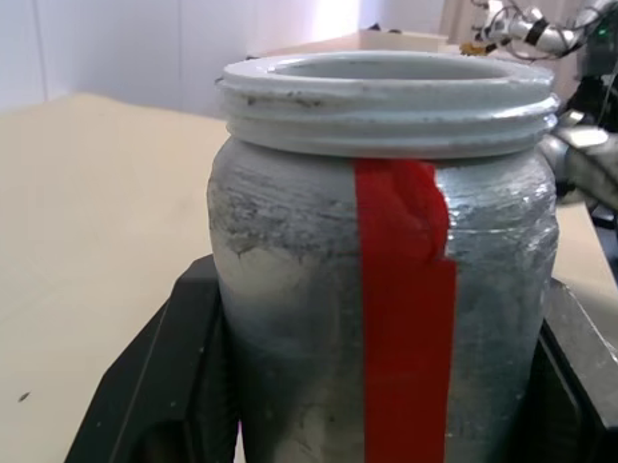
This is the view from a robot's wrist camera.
Depth reading at pixel <602, 284>?
Answer:
38.1 centimeters
camera to pixel <607, 287> distance pls
Answer:
37.8 centimeters
the depth at pixel <216, 352>?
Answer:
7.0 centimeters
